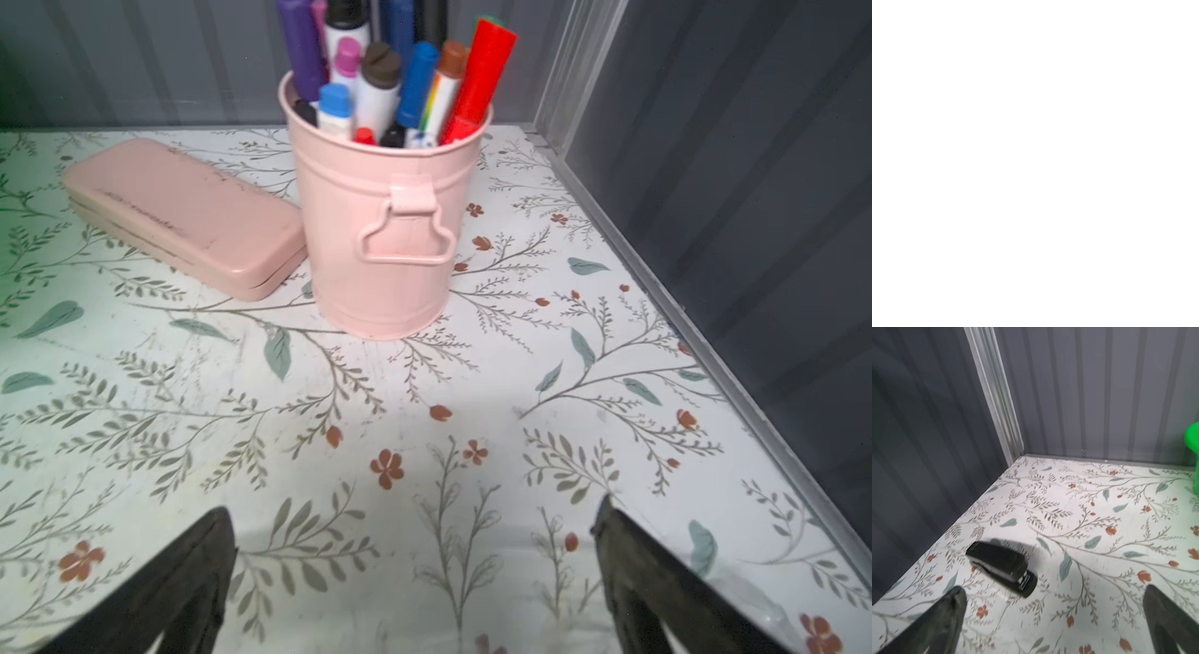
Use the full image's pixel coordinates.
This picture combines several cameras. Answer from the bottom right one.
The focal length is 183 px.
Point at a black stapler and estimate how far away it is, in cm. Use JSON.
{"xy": [1002, 572], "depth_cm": 21.0}
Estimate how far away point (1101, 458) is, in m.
0.456
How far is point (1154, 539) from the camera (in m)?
0.259
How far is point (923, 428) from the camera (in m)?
0.311
